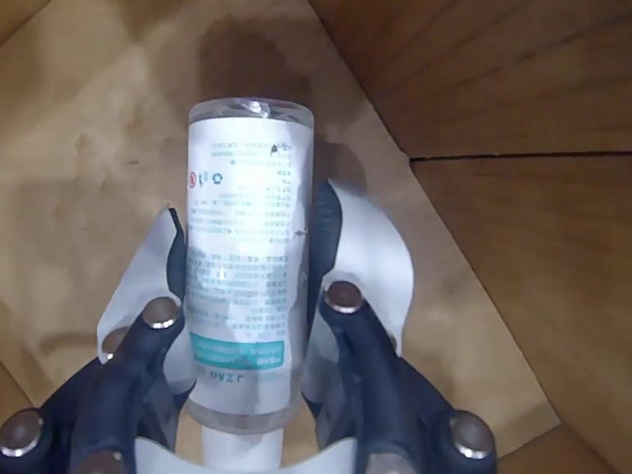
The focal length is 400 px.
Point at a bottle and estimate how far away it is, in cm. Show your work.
Location: (247, 156)
Endpoints: (242, 435), (252, 97)
Size in the image = √((252 - 242)² + (435 - 97)²) = 338 px
Physical size ≈ 9.1 cm
Distance from the camera = focal length · physical size / size in the image = 400 · 9.1 / 338 = 10.8 cm
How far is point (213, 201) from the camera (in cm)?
10.3
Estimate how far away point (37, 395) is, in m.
0.189
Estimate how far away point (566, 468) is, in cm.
16.2
